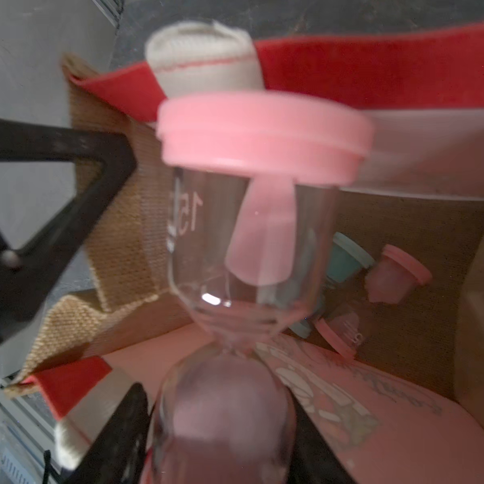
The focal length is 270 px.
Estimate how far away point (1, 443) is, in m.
0.514
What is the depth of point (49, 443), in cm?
45.8
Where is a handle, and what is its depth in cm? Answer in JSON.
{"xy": [203, 58], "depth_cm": 7.1}
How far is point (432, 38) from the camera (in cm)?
6.3
